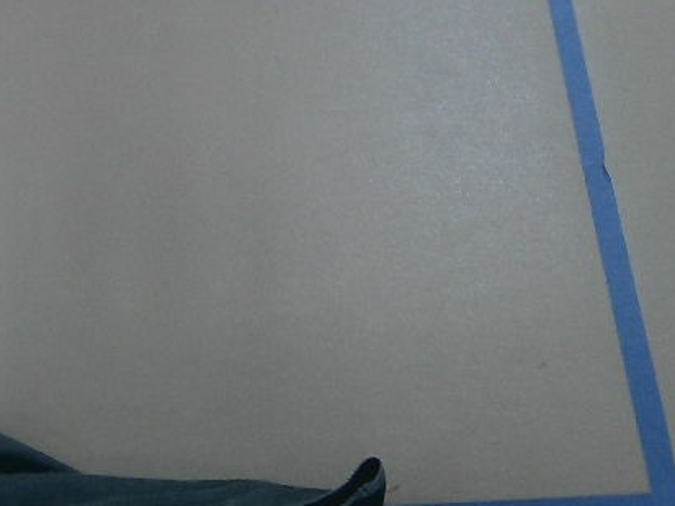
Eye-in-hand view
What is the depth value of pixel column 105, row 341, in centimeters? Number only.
29.8

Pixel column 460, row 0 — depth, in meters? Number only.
0.356

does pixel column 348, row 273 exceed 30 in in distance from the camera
No.

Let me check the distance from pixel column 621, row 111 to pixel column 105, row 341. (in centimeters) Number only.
23.3

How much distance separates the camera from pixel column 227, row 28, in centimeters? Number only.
35.7

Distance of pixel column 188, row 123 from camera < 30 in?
Yes.

